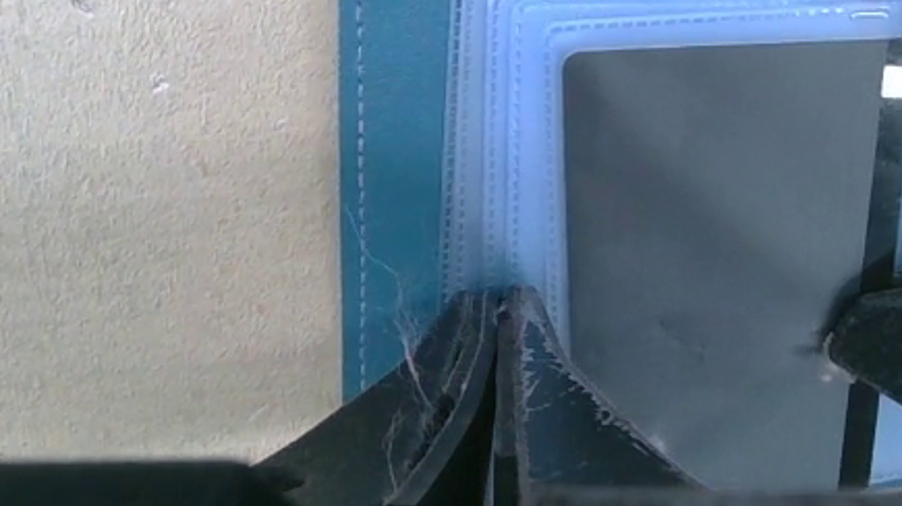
Counting only the direction the gripper points, the silvery-grey credit card located at (735, 139) is ahead of the jaw tips by 0.8 inches.
For the fingers to line up with the silvery-grey credit card located at (735, 139), the hand should shift 1.5 inches right.
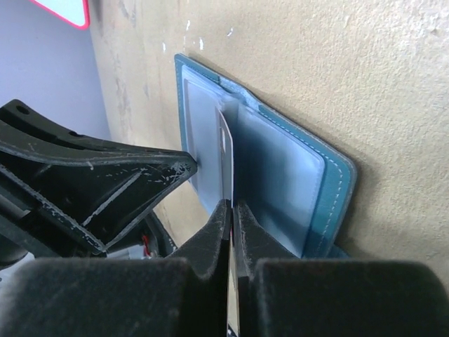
Counting only the direction the gripper points, the pink-edged whiteboard located at (78, 17) is ahead of the jaw tips by 14.2 inches.
For the fingers to line up with the pink-edged whiteboard located at (78, 17), the hand should shift 8.8 inches left.
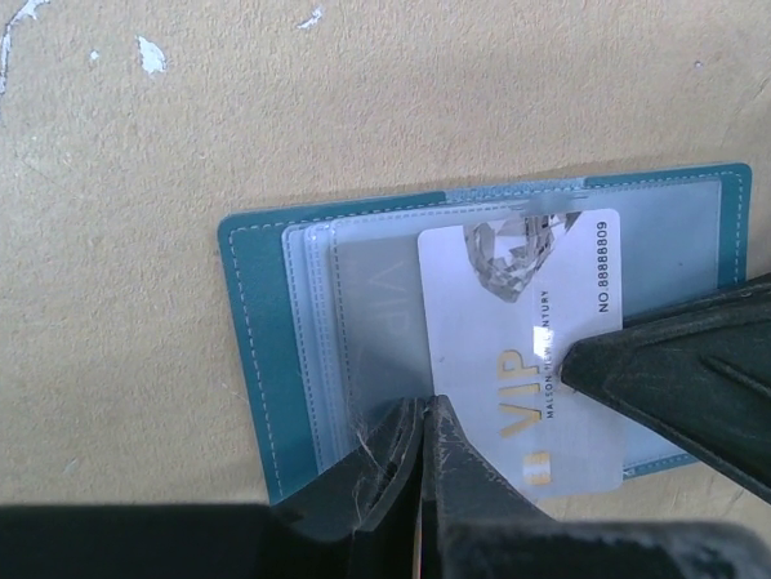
Counting only the direction the gripper points, the silvery-white credit card located at (522, 283) is ahead of the jaw tips by 1.2 inches.
For the fingers to line up with the silvery-white credit card located at (522, 283), the hand should shift 1.1 inches right.
